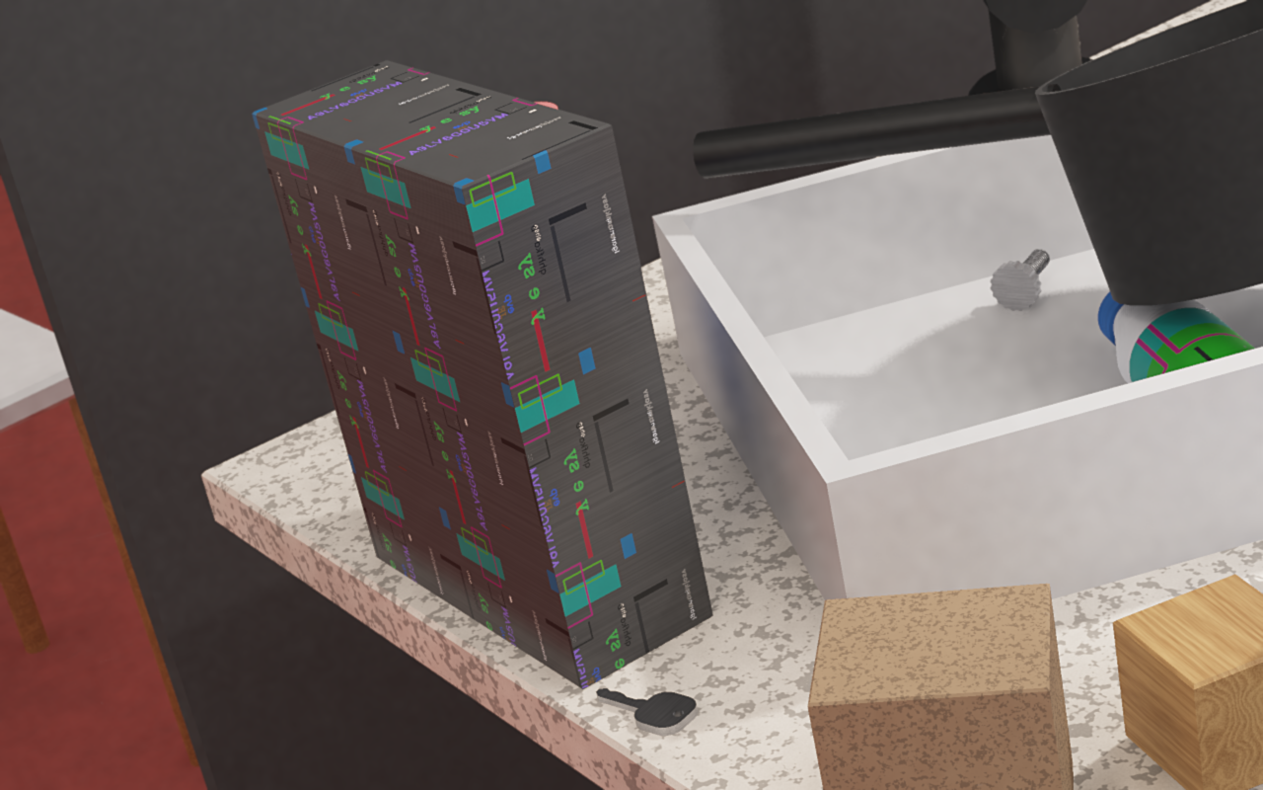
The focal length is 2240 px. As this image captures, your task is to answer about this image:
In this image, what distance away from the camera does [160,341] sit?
1.19 m

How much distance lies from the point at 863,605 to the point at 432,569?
256mm

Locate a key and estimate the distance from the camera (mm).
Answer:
(654, 710), 835 mm

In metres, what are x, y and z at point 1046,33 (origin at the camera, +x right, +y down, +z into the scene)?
(0.228, -0.199, 1.233)

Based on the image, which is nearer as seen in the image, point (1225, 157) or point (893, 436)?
point (1225, 157)

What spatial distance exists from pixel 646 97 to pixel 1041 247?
31.0 centimetres

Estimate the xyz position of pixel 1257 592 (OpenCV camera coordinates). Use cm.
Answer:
(20.9, 6.6, 74.8)

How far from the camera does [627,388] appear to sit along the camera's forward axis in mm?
837

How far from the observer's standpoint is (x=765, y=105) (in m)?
1.39

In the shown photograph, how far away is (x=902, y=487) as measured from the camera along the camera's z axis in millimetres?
824

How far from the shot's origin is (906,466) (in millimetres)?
821

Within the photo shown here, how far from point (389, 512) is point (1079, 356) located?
0.32 metres

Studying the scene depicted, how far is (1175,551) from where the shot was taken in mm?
860

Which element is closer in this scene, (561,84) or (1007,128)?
(1007,128)

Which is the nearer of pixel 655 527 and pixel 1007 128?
pixel 655 527

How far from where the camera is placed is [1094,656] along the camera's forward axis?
0.82 meters

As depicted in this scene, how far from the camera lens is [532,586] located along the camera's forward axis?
2.827 feet

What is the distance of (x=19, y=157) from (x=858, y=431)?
44.6 centimetres
